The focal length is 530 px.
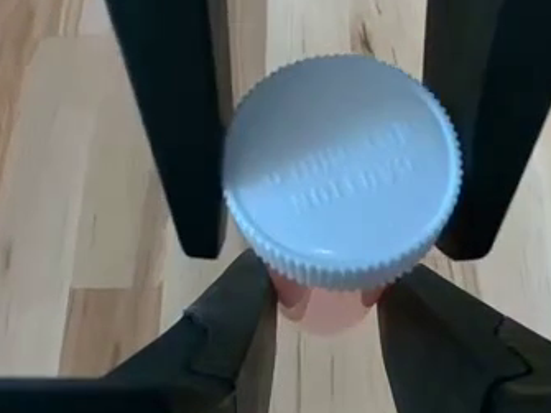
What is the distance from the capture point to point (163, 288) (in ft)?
0.82

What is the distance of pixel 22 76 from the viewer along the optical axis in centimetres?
29.5

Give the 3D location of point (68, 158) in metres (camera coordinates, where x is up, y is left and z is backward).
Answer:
(0.025, 0.107, -0.277)

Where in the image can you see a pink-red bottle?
[324,301]

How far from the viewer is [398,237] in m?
0.06

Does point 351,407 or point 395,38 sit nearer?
point 351,407

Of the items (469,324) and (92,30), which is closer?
(469,324)

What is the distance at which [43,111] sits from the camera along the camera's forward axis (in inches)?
11.29

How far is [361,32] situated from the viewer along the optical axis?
28.3 centimetres

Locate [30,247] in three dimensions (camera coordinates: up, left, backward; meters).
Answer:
(-0.020, 0.120, -0.263)

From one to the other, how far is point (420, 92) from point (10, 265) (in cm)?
24.9

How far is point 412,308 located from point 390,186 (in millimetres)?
28

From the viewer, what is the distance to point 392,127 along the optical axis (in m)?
0.06

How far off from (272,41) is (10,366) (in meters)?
0.20

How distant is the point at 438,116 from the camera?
64mm

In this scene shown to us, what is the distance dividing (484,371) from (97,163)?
245 millimetres

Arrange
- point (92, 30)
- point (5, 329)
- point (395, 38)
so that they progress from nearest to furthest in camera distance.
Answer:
point (5, 329), point (395, 38), point (92, 30)

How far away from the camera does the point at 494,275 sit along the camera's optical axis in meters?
0.24

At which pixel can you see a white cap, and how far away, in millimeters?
(342,175), 63 millimeters
